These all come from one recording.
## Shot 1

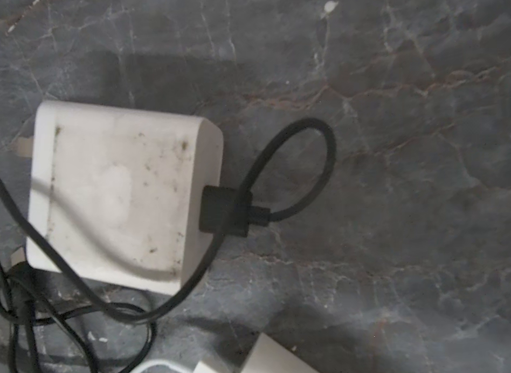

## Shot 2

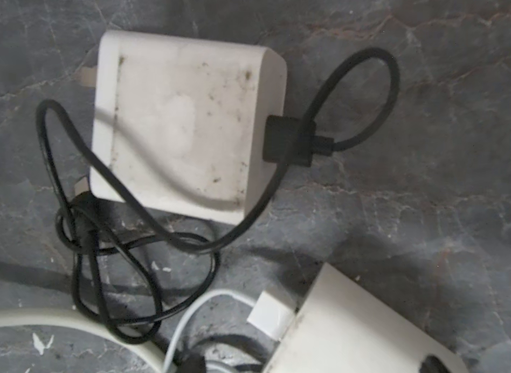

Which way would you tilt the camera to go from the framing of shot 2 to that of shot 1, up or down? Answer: up
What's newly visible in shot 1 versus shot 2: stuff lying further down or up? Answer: up
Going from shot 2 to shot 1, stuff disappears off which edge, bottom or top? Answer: bottom
